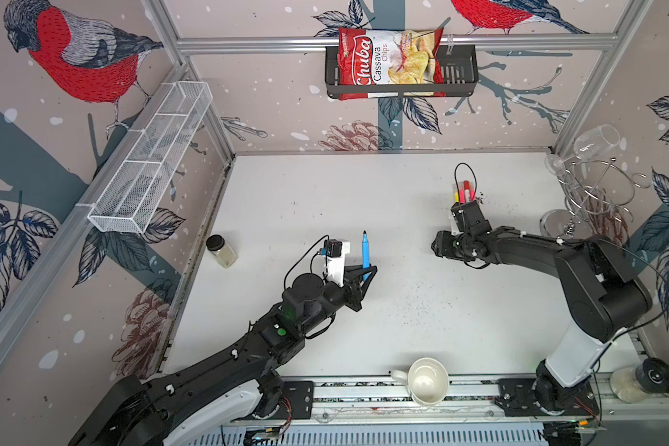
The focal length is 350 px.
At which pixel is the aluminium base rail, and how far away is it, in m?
(323, 414), 0.728 m
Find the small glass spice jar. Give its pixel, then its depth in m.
(218, 246), 0.884 m
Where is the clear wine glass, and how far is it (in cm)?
(606, 136), 82.2 cm
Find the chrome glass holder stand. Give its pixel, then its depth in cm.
(599, 191), 103.2 cm
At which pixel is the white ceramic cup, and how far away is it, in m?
(427, 377), 0.768 m
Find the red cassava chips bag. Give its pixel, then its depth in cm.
(372, 63), 89.9 cm
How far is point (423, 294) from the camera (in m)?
0.903
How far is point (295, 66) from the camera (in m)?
1.021
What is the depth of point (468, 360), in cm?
80.3
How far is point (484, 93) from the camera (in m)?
1.098
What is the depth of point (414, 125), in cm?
120.6
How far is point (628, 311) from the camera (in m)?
0.484
